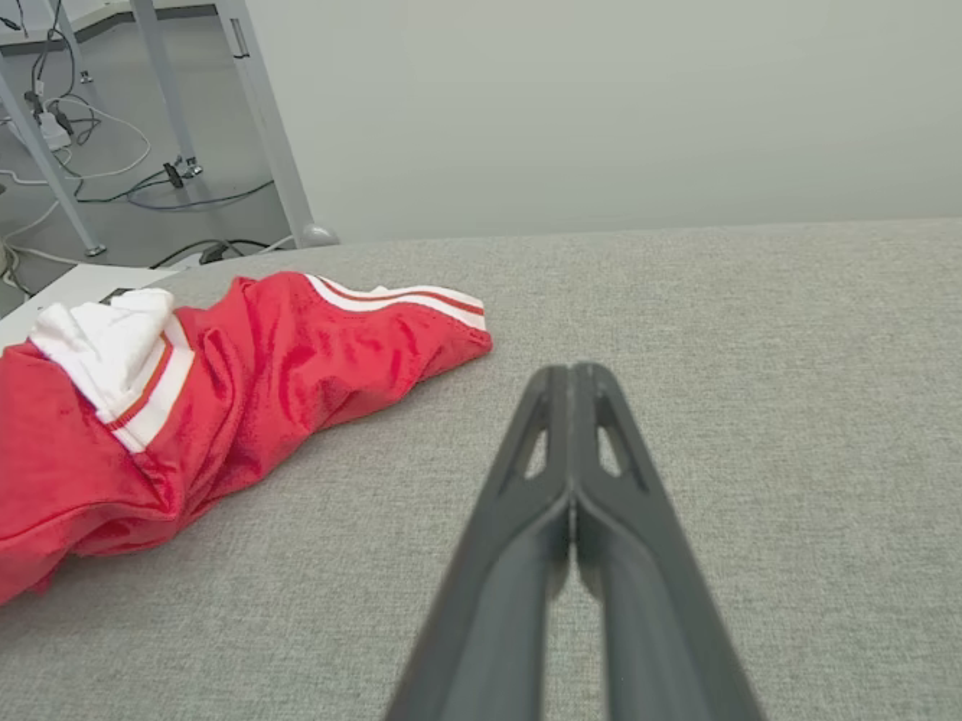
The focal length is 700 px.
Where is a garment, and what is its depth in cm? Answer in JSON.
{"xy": [131, 416], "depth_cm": 25.3}
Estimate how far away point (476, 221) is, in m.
0.737
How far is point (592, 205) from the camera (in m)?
0.709
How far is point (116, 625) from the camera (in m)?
0.256
